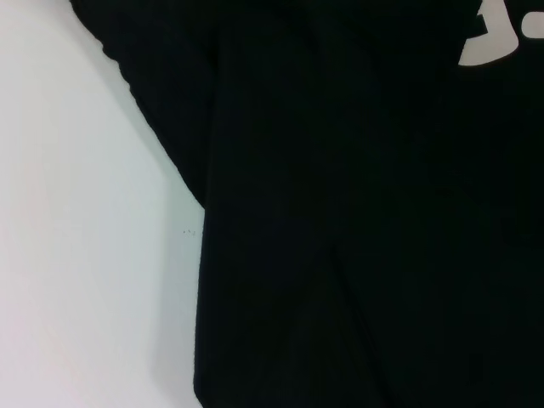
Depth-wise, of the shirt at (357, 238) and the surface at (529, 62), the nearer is the shirt at (357, 238).
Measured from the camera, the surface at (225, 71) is 20.4 centimeters away.
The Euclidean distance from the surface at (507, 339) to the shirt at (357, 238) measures 6.9 centimeters.
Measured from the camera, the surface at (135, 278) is 19.5 centimeters away.
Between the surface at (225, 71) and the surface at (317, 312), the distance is 10.0 centimeters.
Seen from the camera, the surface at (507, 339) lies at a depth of 20.1 centimeters.
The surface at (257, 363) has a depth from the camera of 18.7 centimeters.
